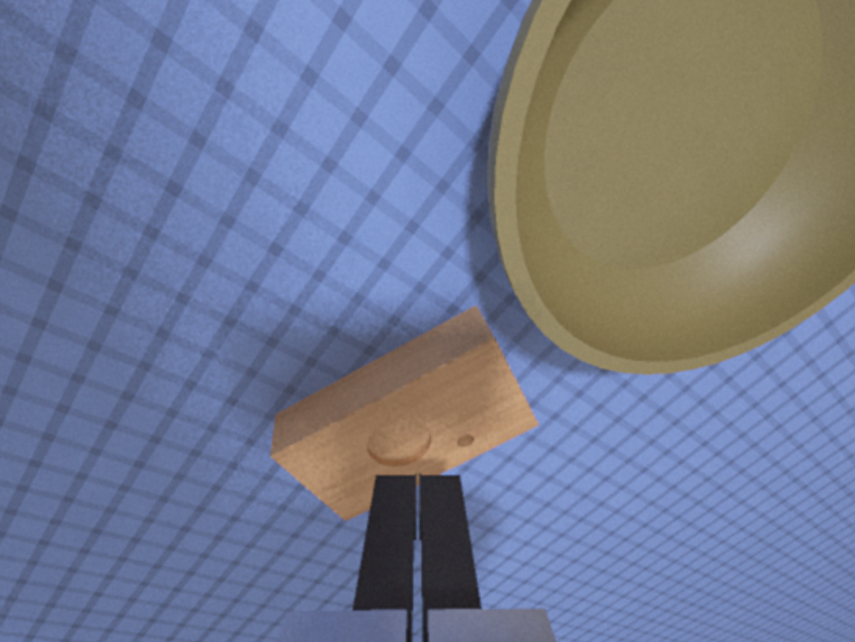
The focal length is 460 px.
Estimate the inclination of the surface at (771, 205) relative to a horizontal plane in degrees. 35 deg
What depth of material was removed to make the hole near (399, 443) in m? 0.003 m
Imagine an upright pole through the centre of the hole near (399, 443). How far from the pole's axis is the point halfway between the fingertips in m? 0.006 m
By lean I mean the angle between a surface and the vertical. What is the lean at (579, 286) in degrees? 48 deg
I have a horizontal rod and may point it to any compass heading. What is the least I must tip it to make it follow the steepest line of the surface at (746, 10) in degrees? 0 deg
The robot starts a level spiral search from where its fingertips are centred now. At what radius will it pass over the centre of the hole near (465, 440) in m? 0.023 m
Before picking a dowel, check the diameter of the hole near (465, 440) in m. 0.006 m
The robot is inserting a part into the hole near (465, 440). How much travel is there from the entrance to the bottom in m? 0.005 m
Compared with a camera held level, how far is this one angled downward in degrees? 59 deg
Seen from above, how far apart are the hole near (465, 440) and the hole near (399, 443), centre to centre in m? 0.024 m
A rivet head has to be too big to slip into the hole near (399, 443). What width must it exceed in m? 0.023 m
